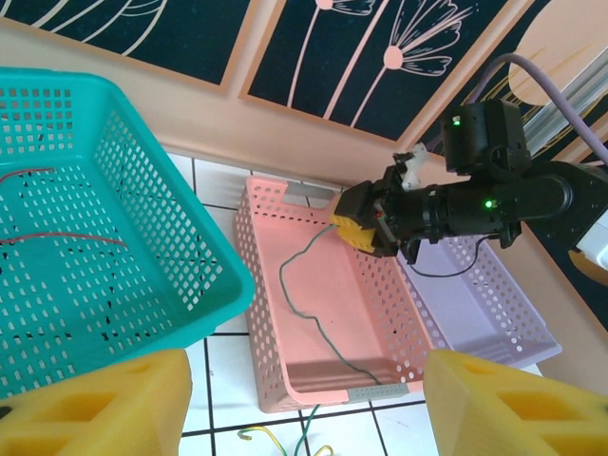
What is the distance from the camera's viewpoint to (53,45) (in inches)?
18.30

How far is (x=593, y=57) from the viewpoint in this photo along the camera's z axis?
0.667 meters

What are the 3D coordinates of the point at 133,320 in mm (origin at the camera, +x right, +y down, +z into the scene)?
(-176, 95, 391)

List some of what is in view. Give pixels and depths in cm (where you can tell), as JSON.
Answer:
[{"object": "green cable", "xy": [281, 279]}, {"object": "lilac perforated plastic basket", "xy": [494, 323], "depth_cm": 66.9}, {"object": "thin red cable", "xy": [63, 235]}, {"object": "thin dark cable", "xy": [453, 275]}]

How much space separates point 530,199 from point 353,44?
369 mm

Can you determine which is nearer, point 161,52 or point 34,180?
point 34,180

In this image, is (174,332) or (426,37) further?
(426,37)

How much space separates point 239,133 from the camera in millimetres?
629

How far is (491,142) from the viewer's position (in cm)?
34.0

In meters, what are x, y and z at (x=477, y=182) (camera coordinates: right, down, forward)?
(0.167, -0.045, 0.357)

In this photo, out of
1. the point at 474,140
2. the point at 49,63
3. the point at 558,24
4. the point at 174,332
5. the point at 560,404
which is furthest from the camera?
the point at 558,24

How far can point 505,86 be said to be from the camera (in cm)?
67.6

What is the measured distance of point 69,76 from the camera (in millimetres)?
427

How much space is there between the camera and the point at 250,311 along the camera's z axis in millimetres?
443

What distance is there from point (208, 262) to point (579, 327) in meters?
0.672

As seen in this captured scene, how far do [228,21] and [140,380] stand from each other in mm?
518

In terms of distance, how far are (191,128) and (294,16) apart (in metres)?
0.231

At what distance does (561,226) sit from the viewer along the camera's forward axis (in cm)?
29.3
